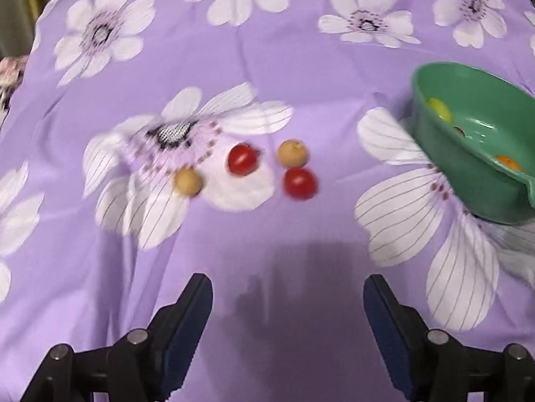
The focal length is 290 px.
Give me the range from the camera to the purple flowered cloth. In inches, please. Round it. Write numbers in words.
seventeen inches
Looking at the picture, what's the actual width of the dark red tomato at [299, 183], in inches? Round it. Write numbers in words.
one inch
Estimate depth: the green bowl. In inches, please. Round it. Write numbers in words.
twelve inches
